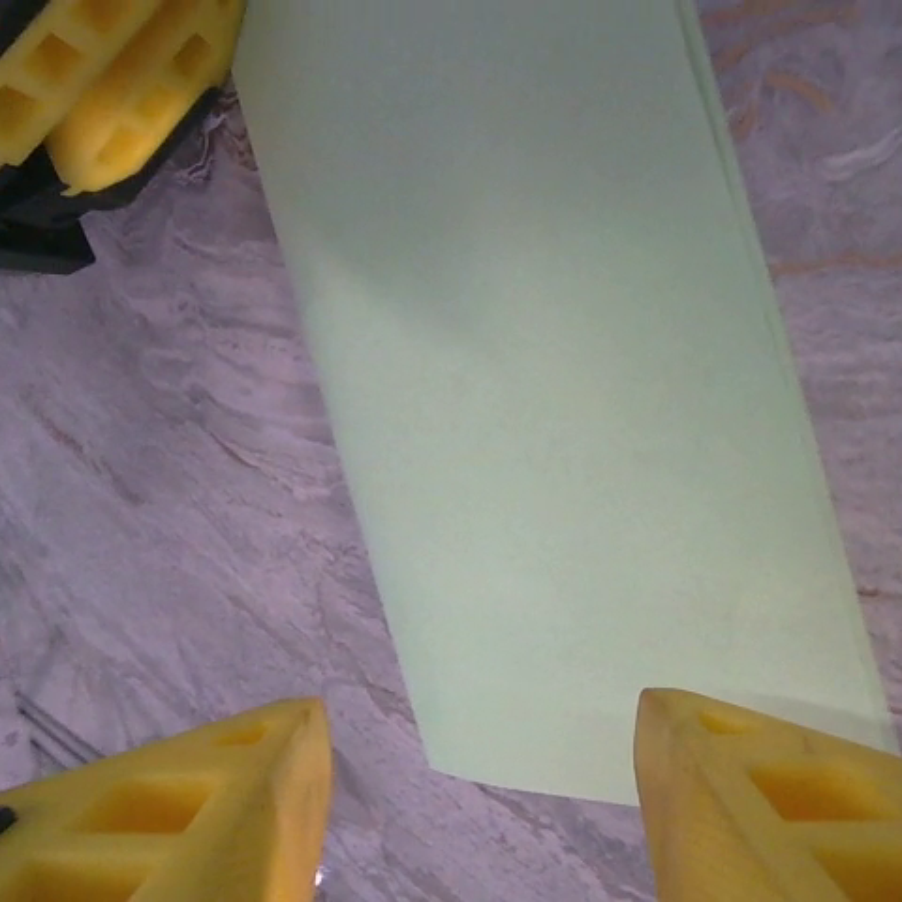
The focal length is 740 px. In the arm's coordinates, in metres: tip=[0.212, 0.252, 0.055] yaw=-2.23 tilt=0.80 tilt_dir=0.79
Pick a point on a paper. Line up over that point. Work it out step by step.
Paper: pixel (513, 220)
Where the gripper would land: (659, 605)
Gap right in the picture ≈ -0.030 m
Gap up in the picture ≈ 0.060 m
Picture right, in the arm's axes = (cos(yaw), sin(yaw)) = (cos(-2.23), sin(-2.23)) = (-0.612, -0.790)
Picture up, in the arm's axes = (-sin(yaw), cos(yaw)) = (0.790, -0.612)
Move = gap right × picture right + gap up × picture up = -0.030 × (-0.612, -0.790) + 0.060 × (0.790, -0.612) = (0.066, -0.013) m
New position = tip + move = (0.212, 0.252) + (0.066, -0.013) = (0.278, 0.239) m
Length of the move = √(0.066² + (-0.013)²) = 0.067 m
Lined up before moving (within 0.02 m)? 0.067 ≥ 0.02, so no
